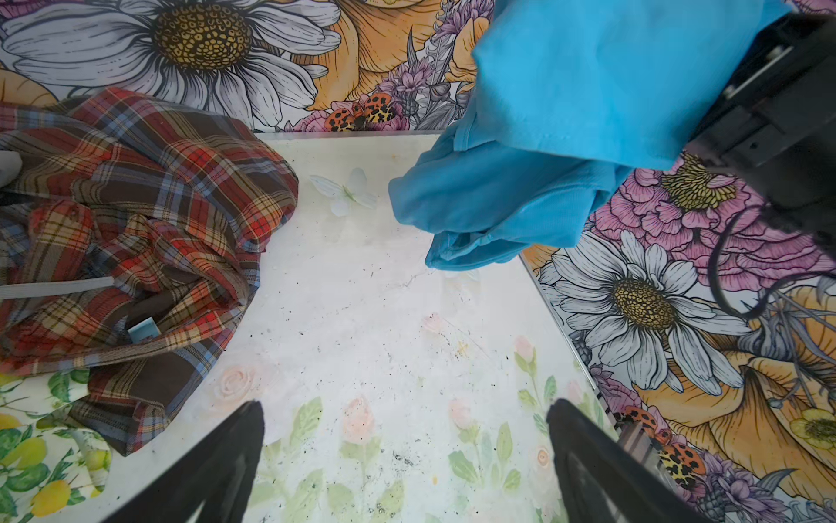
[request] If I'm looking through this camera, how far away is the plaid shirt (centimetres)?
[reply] 32.6 centimetres.
